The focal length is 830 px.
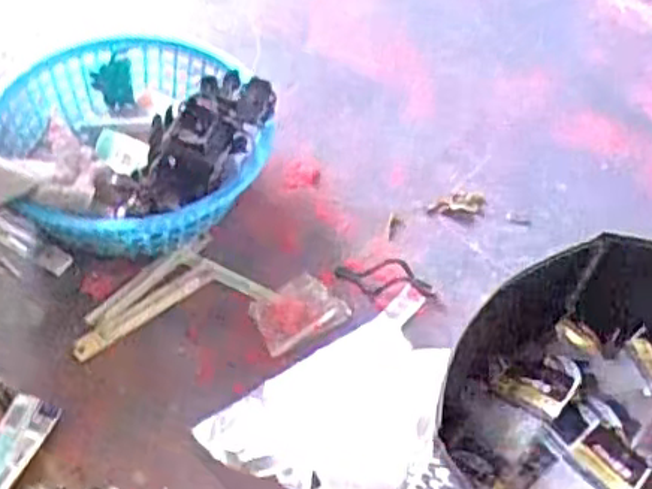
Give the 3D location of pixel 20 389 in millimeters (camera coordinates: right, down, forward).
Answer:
(-304, 144, 809)

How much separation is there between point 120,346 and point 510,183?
1.723ft

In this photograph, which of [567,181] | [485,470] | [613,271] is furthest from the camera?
[567,181]

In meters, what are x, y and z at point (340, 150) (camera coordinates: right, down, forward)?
(0.021, -0.143, 1.273)

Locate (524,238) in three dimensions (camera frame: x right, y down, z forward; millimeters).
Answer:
(237, -7, 1021)

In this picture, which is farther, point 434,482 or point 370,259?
point 370,259

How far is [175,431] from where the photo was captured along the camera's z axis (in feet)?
2.705

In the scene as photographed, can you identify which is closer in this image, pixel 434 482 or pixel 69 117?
pixel 434 482

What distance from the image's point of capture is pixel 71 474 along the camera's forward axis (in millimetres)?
771

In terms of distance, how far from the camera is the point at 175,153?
84.7cm

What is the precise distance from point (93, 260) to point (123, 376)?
15.4cm

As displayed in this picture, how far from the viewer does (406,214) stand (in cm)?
98.1

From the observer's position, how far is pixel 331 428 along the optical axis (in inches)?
30.95

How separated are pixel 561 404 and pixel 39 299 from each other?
0.536 m

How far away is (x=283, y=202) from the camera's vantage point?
3.241ft

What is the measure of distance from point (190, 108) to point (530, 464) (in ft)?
1.698

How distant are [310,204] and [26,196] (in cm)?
33.1

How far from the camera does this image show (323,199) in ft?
3.264

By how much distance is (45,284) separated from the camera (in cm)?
88.7

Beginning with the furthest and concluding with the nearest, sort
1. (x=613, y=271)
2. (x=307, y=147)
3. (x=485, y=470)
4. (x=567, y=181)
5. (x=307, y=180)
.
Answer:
(x=307, y=147) → (x=567, y=181) → (x=307, y=180) → (x=613, y=271) → (x=485, y=470)

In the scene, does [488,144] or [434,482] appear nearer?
[434,482]

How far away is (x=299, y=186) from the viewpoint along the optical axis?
3.217 feet

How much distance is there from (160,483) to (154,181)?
0.295 m
